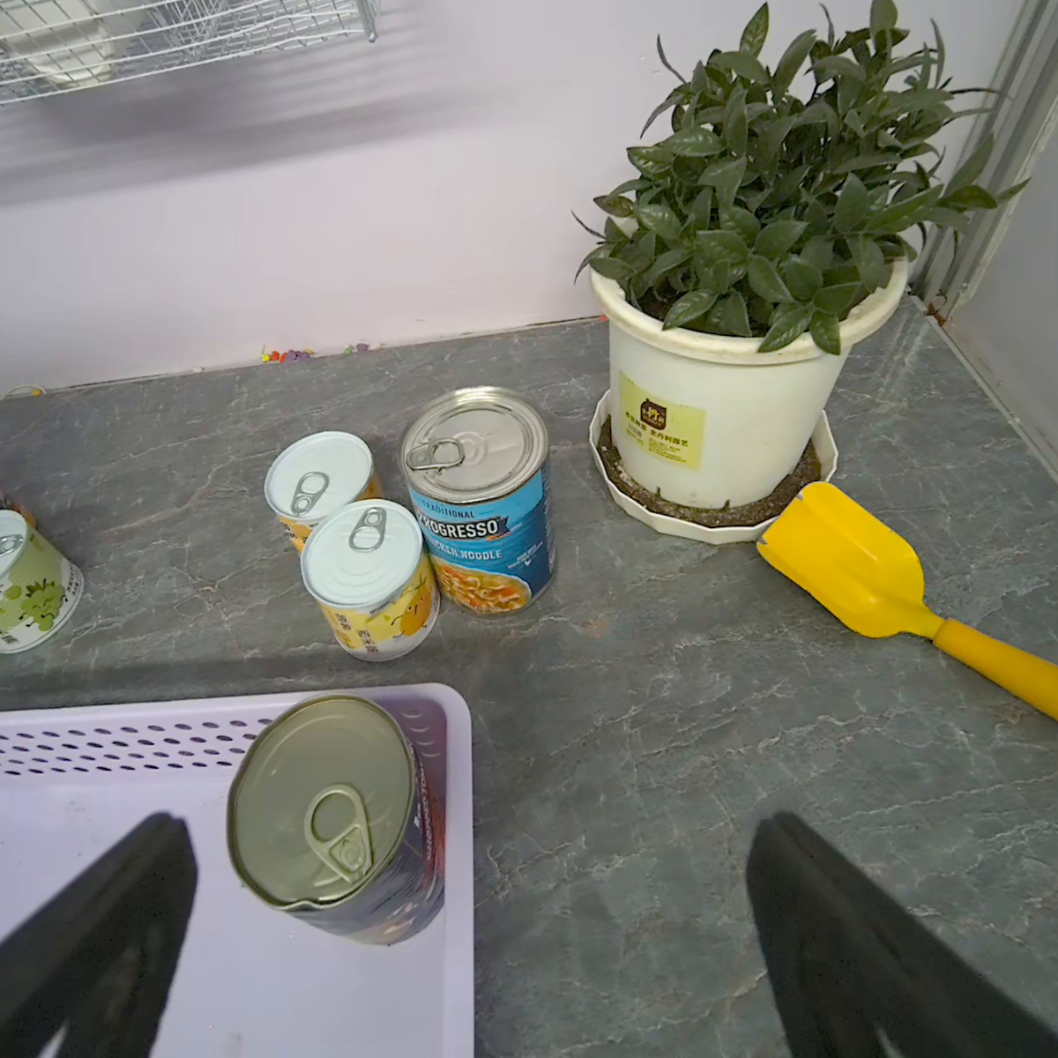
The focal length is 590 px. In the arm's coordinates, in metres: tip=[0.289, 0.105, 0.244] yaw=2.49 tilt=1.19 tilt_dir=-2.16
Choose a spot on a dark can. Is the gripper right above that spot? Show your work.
Dark can: at (333, 809)
Spot straight below the gripper: (542, 995)
Error right in the image ≈ -0.069 m
Error up in the image ≈ 0.044 m
Image right, in the arm's axes = (cos(yaw), sin(yaw)) = (cos(2.49), sin(2.49)) = (-0.795, 0.606)
Image up, in the arm's axes = (-sin(yaw), cos(yaw)) = (-0.606, -0.795)
Move = error right * image right + error up * image up = -0.069 * (-0.795, 0.606) + 0.044 * (-0.606, -0.795) = (0.028, -0.077) m
Goal = tip + move = (0.289, 0.105) + (0.028, -0.077) = (0.317, 0.028) m
Length of the move = sqrt(0.028^2 + (-0.077)^2) = 0.082 m
Lined up (within 0.02 m)? 0.082 >= 0.02, so no
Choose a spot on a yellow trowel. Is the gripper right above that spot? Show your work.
Yellow trowel: at (827, 545)
Spot straight below the gripper: (542, 995)
Error right in the image ≈ 0.190 m
Error up in the image ≈ 0.206 m
Image right, in the arm's axes = (cos(yaw), sin(yaw)) = (cos(2.49), sin(2.49)) = (-0.795, 0.606)
Image up, in the arm's axes = (-sin(yaw), cos(yaw)) = (-0.606, -0.795)
Move = error right * image right + error up * image up = 0.190 * (-0.795, 0.606) + 0.206 * (-0.606, -0.795) = (-0.276, -0.049) m
Goal = tip + move = (0.289, 0.105) + (-0.276, -0.049) = (0.013, 0.056) m
Length of the move = sqrt((-0.276)^2 + (-0.049)^2) = 0.280 m
Lined up (within 0.02 m)? 0.280 >= 0.02, so no
